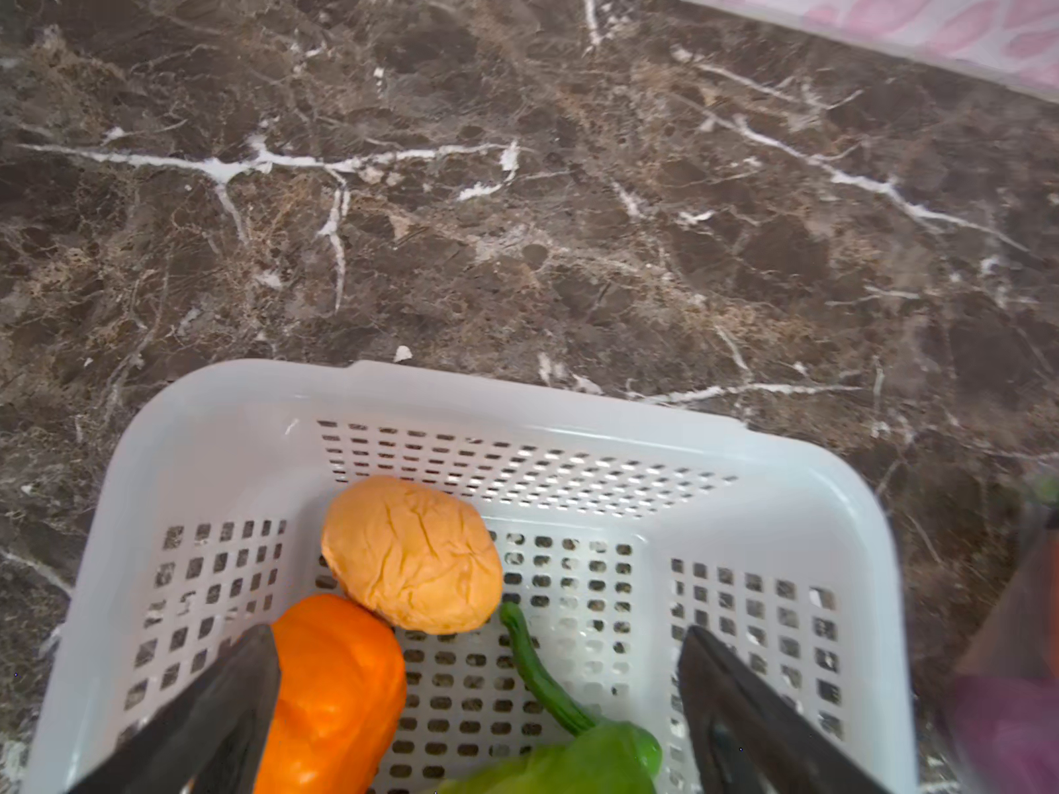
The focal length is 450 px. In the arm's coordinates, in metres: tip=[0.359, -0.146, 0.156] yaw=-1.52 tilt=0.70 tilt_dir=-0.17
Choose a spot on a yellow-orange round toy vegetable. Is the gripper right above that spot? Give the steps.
Yellow-orange round toy vegetable: pixel (409, 552)
Going straight down, the gripper lands at: (431, 584)
Gap right in the picture: about -0.009 m
Gap up in the picture: about 0.011 m
Picture right, in the arm's axes = (cos(yaw), sin(yaw)) = (cos(-1.52), sin(-1.52)) = (0.051, -0.999)
Picture up, in the arm's axes = (-sin(yaw), cos(yaw)) = (0.999, 0.051)
Move = gap right * picture right + gap up * picture up = -0.009 * (0.051, -0.999) + 0.011 * (0.999, 0.051) = (0.011, 0.010) m
Goal = tip + move = (0.359, -0.146) + (0.011, 0.010) = (0.370, -0.136) m
Distance to move = sqrt(0.011^2 + 0.010^2) = 0.015 m
Lined up (within 0.02 m)? 0.015 < 0.02, so yes
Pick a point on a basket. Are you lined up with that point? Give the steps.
Basket: pixel (665, 519)
Going straight down, the gripper lands at: (431, 584)
Gap right in the picture: about 0.126 m
Gap up in the picture: about 0.021 m
Picture right, in the arm's axes = (cos(yaw), sin(yaw)) = (cos(-1.52), sin(-1.52)) = (0.051, -0.999)
Picture up, in the arm's axes = (-sin(yaw), cos(yaw)) = (0.999, 0.051)
Move = gap right * picture right + gap up * picture up = 0.126 * (0.051, -0.999) + 0.021 * (0.999, 0.051) = (0.027, -0.125) m
Goal = tip + move = (0.359, -0.146) + (0.027, -0.125) = (0.386, -0.271) m
Distance to move = sqrt(0.027^2 + (-0.125)^2) = 0.128 m
Lined up (within 0.02 m)? 0.128 >= 0.02, so no
